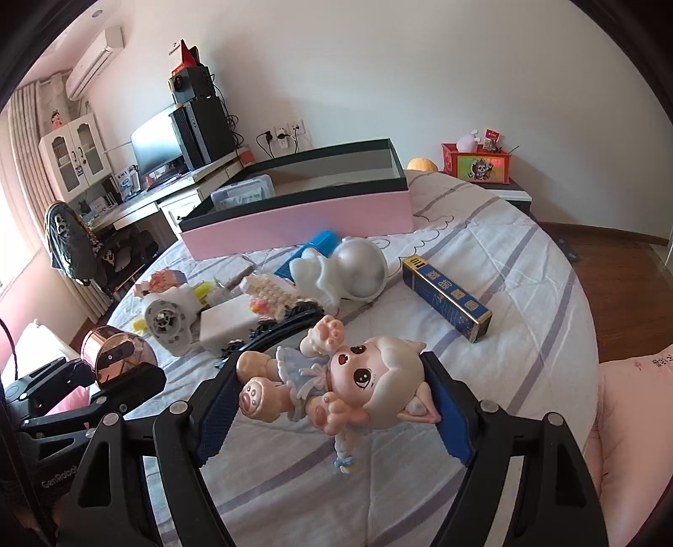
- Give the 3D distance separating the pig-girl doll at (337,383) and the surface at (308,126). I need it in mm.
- Roughly 1458 millimeters.
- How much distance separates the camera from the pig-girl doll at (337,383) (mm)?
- Roughly 91 millimeters.
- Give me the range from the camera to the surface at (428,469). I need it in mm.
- Roughly 95 millimeters.
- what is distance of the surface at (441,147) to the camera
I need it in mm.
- Roughly 1156 millimeters.
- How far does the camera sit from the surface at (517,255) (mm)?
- Roughly 188 millimeters.
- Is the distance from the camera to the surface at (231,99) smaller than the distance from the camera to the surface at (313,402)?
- Nope.
